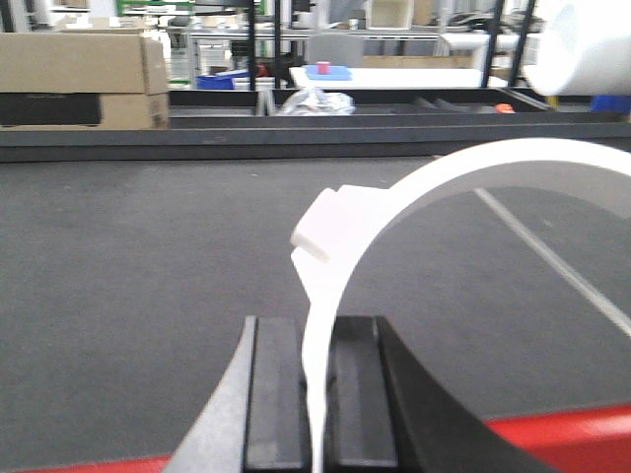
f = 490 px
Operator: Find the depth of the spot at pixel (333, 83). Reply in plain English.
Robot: The estimated depth of the spot at pixel (333, 83) from the camera is 104.4 inches.
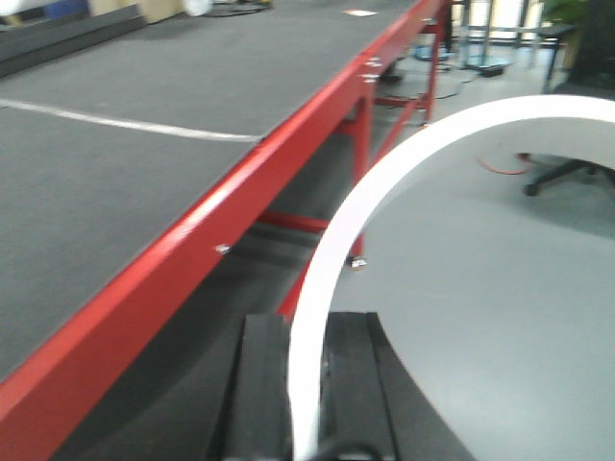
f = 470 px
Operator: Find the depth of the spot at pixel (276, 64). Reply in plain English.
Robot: The estimated depth of the spot at pixel (276, 64) from the camera is 41.4 inches.
